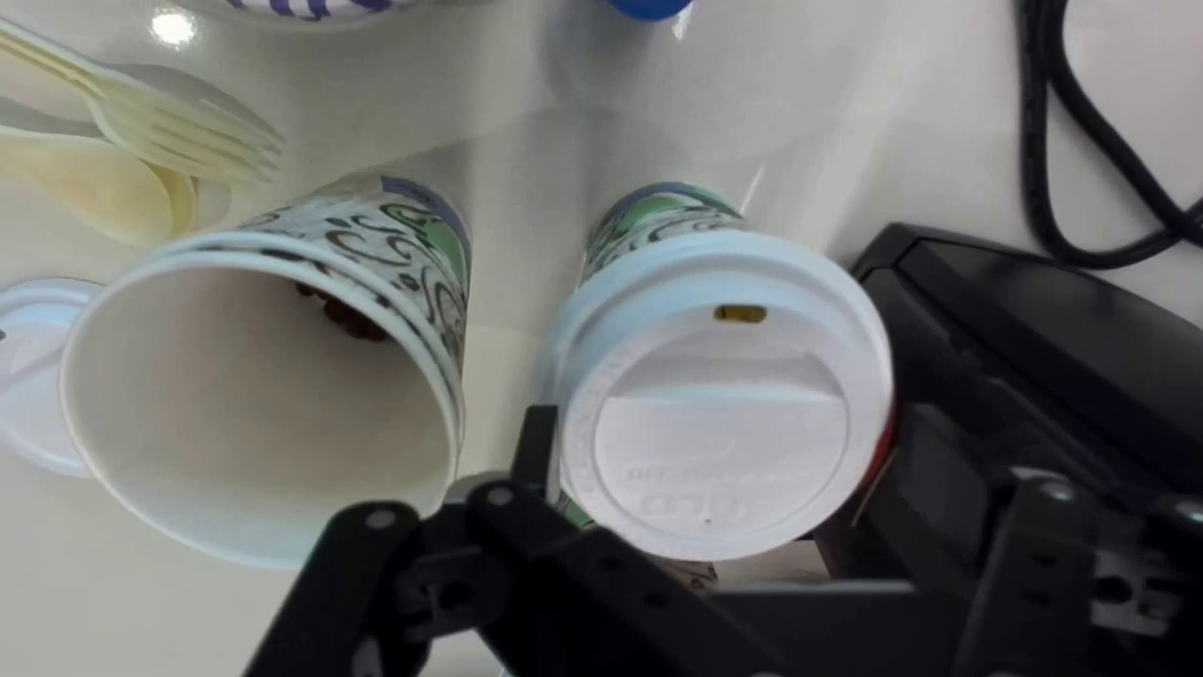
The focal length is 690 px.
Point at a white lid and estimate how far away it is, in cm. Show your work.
Pixel: (724, 424)
Edge pixels: (563, 307), (863, 478)
Span in the image = √((863 − 563)² + (478 − 307)²) = 345 px
True span ≈ 9.3 cm
Distance from the camera = focal length × true span ÷ span in the image = 690 × 9.3 ÷ 345 = 18.6 cm
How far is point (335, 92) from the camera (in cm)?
24.5
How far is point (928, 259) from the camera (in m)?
0.238
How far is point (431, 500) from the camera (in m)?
0.174
